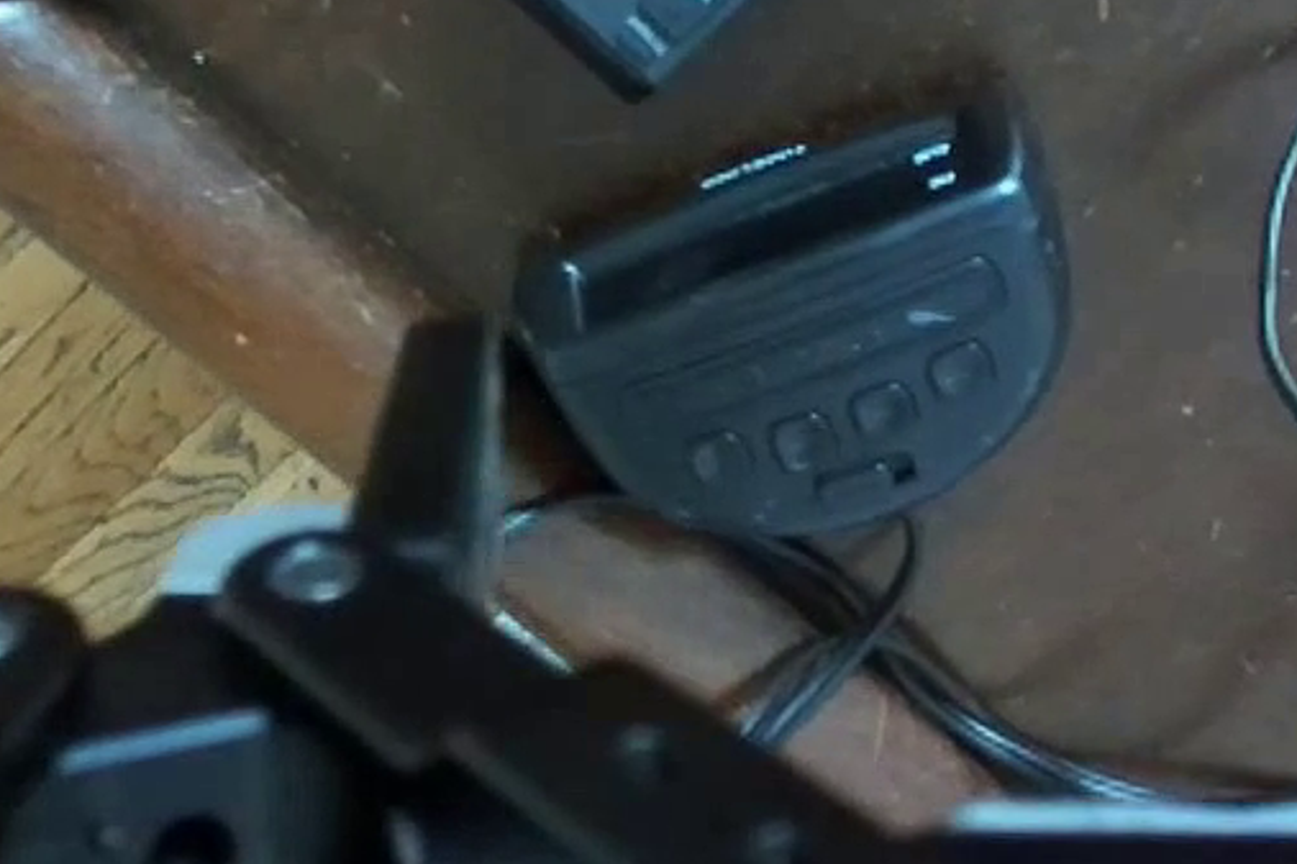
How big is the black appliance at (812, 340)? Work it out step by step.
Real size ≈ 9.2 cm
Endpoints: (574, 436), (1062, 241)
Apparent size = √((1062 − 574)² + (436 − 241)²) = 526 px
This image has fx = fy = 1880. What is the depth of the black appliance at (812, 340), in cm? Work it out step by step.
Depth = focal length × real size / apparent size = 1880 × 9.2 / 526 = 32.9 cm
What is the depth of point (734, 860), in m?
0.08
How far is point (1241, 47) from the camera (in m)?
0.35
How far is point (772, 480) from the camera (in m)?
0.34
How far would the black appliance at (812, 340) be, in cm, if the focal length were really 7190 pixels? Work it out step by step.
Depth = focal length × real size / apparent size = 7190 × 9.2 / 526 = 125.8 cm
